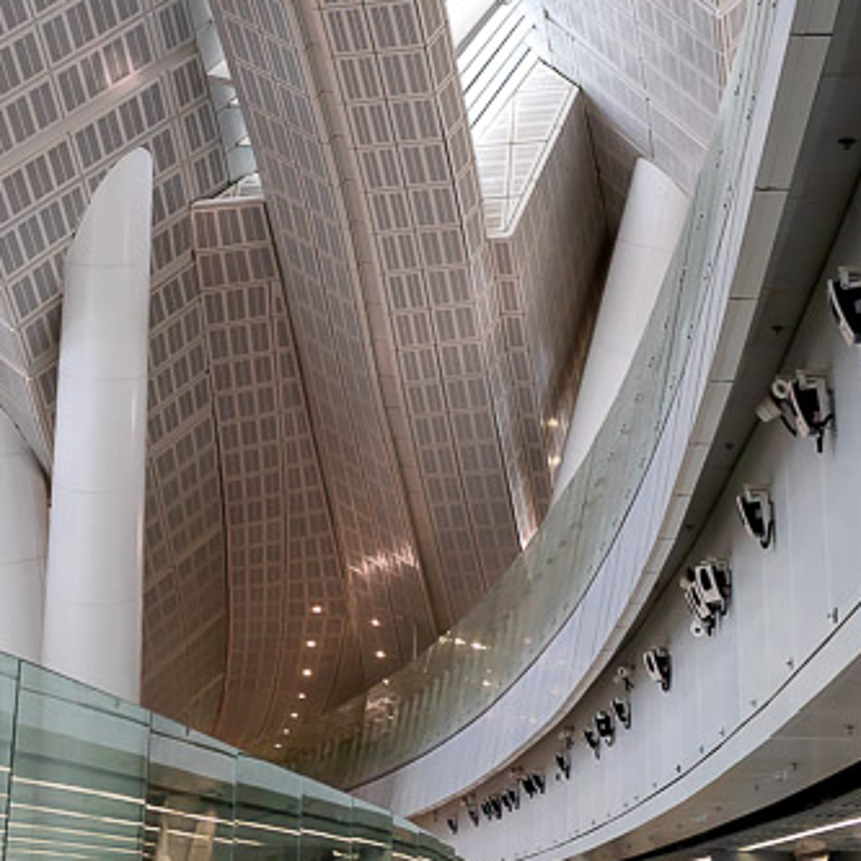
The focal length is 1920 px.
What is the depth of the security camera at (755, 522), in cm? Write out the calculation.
Opposite edges: (755, 489), (761, 549)
True size ≈ 30.1 cm
Size in pixels = √((761 − 755)² + (549 − 489)²) = 60 px
Depth = focal length × true size ÷ size in pixels = 1920 × 30.1 ÷ 60 = 963.2 cm
